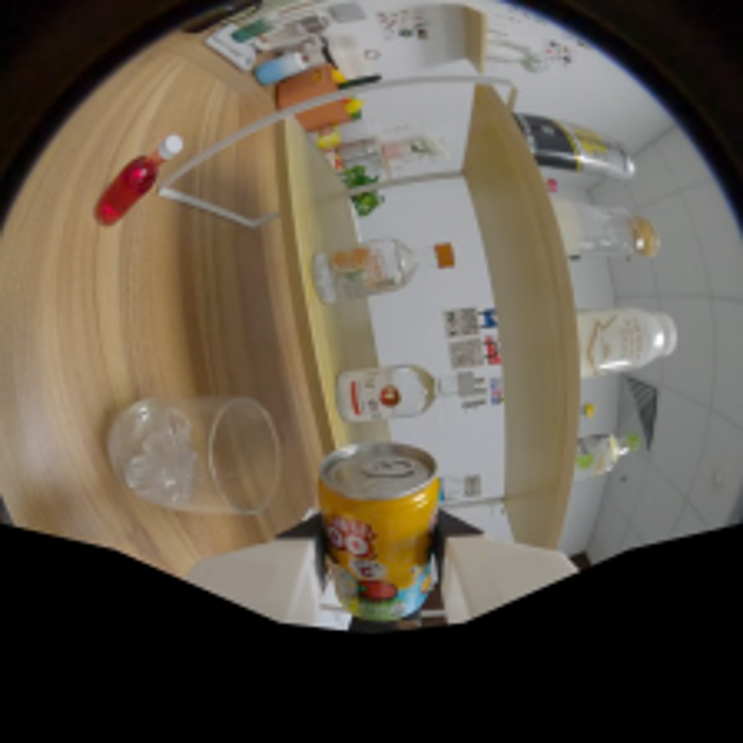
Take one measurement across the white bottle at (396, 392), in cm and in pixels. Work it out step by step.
Real size: about 3.4 cm
Edges: (393, 366), (399, 415)
Apparent size = sqrt((399 - 393)^2 + (415 - 366)^2) = 49 px
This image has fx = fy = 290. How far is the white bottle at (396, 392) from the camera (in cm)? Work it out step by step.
Distance = focal length * real size / apparent size = 290 * 3.4 / 49 = 20.1 cm
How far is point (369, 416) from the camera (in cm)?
20.4
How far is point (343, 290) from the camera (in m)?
0.191
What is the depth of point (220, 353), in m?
0.302
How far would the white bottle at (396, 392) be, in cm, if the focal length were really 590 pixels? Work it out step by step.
Distance = focal length * real size / apparent size = 590 * 3.4 / 49 = 40.9 cm
